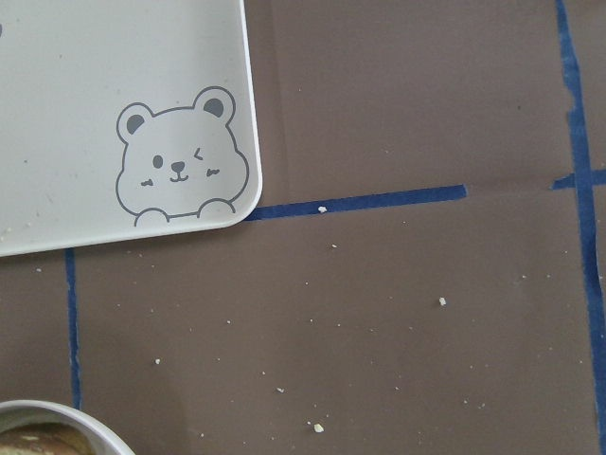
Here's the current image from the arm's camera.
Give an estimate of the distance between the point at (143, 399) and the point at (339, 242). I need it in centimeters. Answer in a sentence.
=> They're about 20.4 centimeters apart.
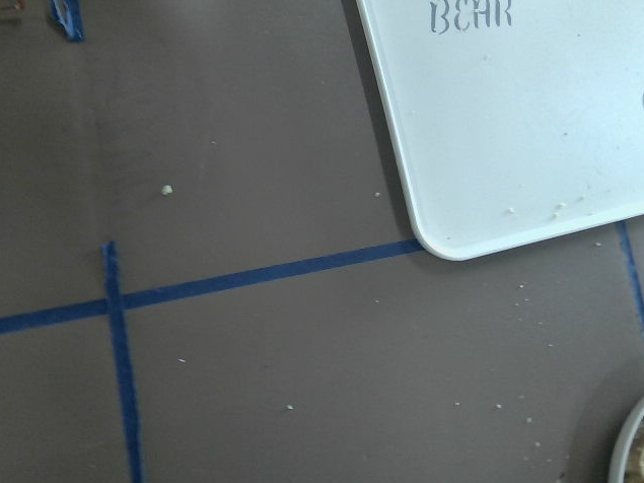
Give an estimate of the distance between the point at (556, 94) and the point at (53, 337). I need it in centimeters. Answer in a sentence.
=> They're about 41.5 centimeters apart.
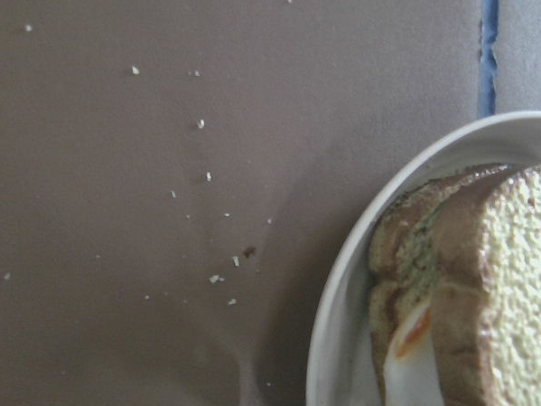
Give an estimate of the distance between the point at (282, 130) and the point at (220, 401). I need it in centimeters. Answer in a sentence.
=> They're about 10.1 centimeters apart.
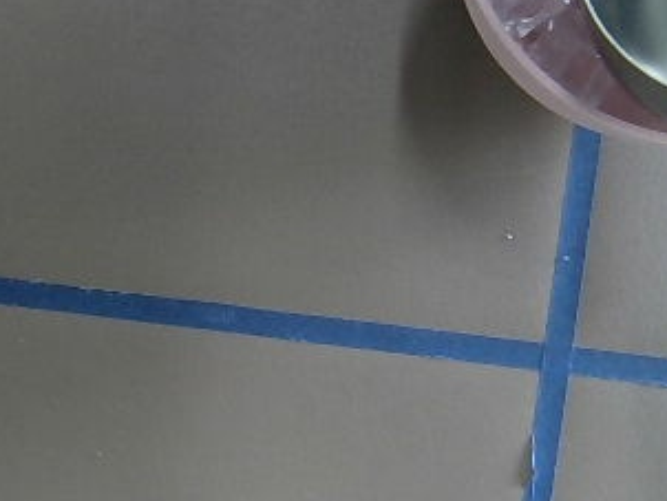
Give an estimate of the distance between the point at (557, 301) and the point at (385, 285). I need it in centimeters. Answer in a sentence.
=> They're about 6.1 centimeters apart.
